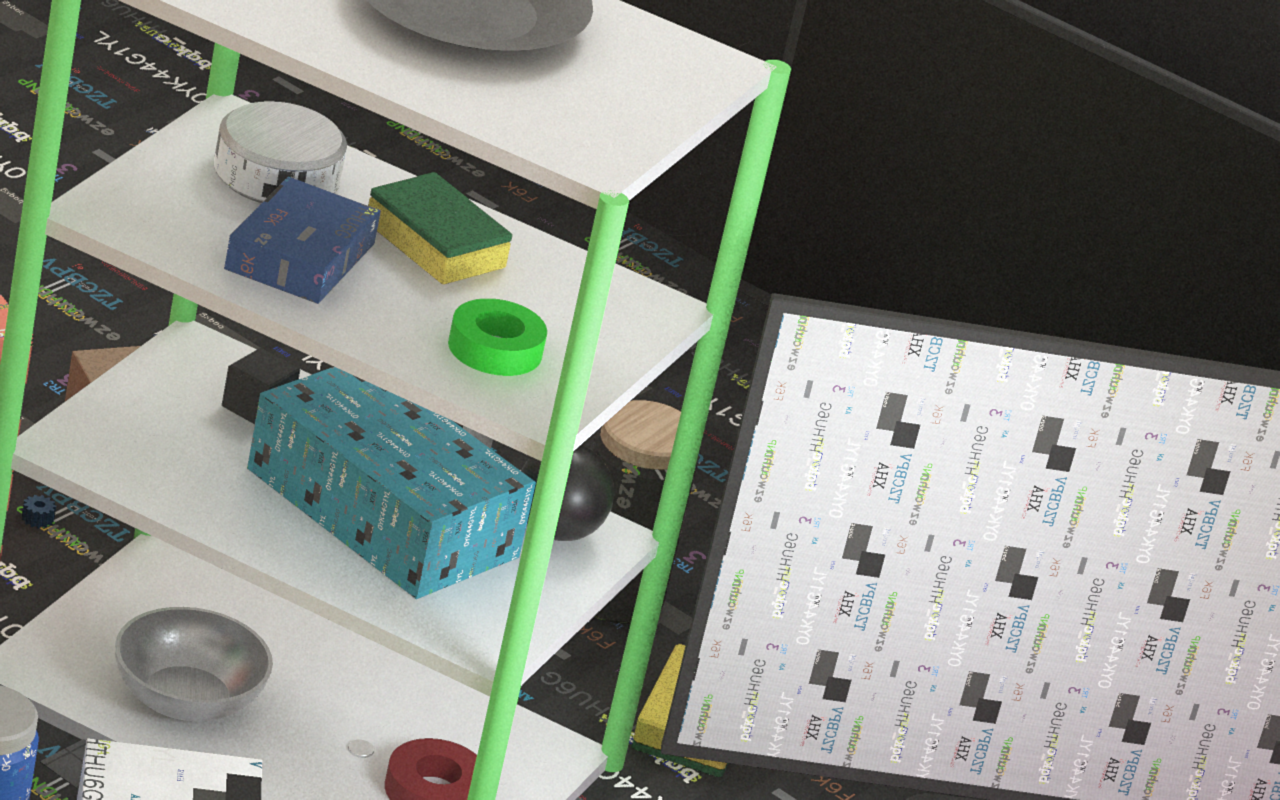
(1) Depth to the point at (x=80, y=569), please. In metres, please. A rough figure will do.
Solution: As far as I can tell, the point at (x=80, y=569) is 3.3 m from the camera.
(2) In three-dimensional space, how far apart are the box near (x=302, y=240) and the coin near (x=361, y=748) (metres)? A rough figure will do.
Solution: The estimated distance from the coin near (x=361, y=748) to the box near (x=302, y=240) is 0.4 m.
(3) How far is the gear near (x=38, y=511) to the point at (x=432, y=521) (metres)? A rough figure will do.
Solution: A string stretched from the gear near (x=38, y=511) to the point at (x=432, y=521) would measure 0.5 m.
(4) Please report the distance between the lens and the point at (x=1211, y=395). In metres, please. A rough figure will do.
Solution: Along the camera's viewing axis, the point at (x=1211, y=395) is 3.0 m out.
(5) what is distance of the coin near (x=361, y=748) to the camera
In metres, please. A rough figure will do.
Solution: The depth at the coin near (x=361, y=748) is 3.2 m.
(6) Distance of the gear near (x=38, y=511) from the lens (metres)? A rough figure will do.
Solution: As far as I can tell, the gear near (x=38, y=511) is 3.4 m from the camera.
